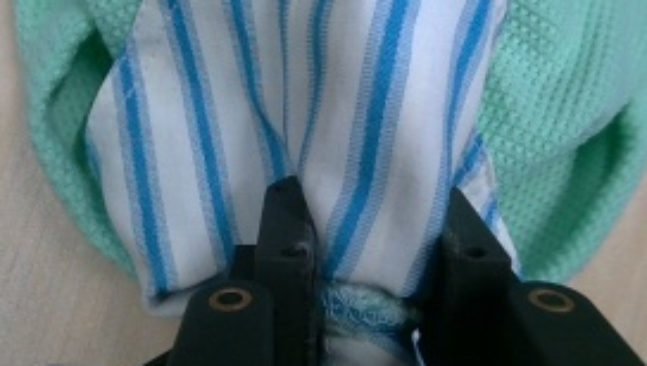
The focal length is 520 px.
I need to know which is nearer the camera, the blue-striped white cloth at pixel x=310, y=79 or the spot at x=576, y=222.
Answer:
I'd say the blue-striped white cloth at pixel x=310, y=79.
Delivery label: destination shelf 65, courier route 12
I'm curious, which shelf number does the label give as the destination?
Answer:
The label gives shelf 65 as the destination.
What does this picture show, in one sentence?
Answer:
It shows a black two-jawed gripper at a white cloth with blue stripes, with a mint green textured cloth behind it.
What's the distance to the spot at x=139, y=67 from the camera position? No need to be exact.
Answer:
The camera is 9 cm from the spot at x=139, y=67.
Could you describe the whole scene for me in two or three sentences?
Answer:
Two crumpled cloths, one white with blue stripes and the other mint green with a bumpy weave, rest on a pale beige surface. The black jaws of a gripper reach in from the bottom of the view, with part of the fabric bunched between them.
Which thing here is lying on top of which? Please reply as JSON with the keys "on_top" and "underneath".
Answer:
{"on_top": "white cloth with blue stripes", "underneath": "mint green textured cloth"}
